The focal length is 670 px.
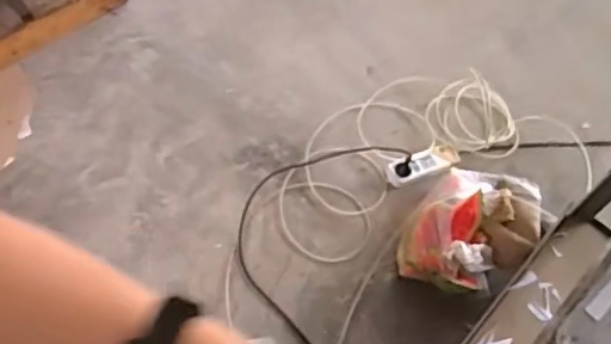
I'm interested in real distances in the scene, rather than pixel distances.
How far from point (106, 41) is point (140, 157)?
354 mm

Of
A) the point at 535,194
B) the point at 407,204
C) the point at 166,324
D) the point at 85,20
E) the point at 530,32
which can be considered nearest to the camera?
the point at 166,324

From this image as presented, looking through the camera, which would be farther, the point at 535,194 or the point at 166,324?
the point at 535,194

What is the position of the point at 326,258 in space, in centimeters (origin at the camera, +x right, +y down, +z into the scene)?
(4.7, 19.6, 152.4)

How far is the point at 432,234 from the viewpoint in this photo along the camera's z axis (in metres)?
1.453

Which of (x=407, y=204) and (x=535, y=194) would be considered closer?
(x=535, y=194)

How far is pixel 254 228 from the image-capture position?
1564 millimetres

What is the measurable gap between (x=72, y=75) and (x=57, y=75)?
0.037 meters

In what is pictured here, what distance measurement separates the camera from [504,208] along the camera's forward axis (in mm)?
1435

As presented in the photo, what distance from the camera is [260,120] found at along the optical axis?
5.585 ft

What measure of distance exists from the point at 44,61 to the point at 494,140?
3.843 feet

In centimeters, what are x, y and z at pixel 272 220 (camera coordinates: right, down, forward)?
(-7.8, 11.4, 157.8)

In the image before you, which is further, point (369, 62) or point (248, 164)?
point (369, 62)

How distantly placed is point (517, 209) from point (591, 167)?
447 mm

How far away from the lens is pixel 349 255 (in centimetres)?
153.0

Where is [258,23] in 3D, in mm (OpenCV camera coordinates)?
(-133, -418, 1873)

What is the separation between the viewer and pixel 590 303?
21.69 inches

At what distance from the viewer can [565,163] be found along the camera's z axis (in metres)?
1.747

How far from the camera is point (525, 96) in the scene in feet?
6.034

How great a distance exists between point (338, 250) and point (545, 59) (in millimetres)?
846

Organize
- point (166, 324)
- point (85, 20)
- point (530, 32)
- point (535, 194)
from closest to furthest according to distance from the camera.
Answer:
point (166, 324)
point (535, 194)
point (85, 20)
point (530, 32)

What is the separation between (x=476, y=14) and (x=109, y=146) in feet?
3.661

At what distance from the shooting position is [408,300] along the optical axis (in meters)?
1.490
